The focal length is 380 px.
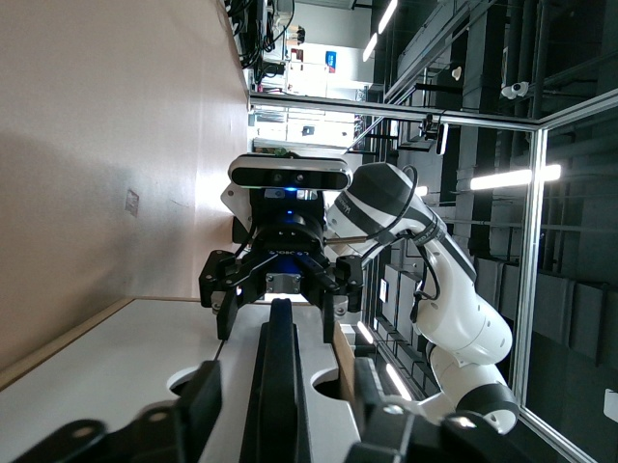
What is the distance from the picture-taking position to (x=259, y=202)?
33.6 cm

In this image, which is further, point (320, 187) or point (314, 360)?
point (320, 187)

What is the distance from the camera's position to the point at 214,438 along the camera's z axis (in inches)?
6.55

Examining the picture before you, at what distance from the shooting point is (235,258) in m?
0.33

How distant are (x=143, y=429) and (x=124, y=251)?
0.30 metres

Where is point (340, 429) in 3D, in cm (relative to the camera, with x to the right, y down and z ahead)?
(1.4, 9.3, 17.8)

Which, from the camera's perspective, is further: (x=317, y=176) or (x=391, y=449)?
(x=317, y=176)

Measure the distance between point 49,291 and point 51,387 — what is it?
73 mm

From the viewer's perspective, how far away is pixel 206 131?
0.72 m

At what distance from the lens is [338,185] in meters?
0.32

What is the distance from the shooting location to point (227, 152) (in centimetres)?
100.4

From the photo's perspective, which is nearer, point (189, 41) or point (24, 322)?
point (24, 322)

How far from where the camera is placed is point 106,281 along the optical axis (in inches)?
13.15

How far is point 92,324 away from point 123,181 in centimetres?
13.8

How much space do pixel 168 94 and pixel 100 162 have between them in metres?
0.21

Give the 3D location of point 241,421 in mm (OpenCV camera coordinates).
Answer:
(-34, 89, 179)

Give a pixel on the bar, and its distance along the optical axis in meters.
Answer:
(278, 386), 0.150 meters

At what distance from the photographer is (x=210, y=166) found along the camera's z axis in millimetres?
771
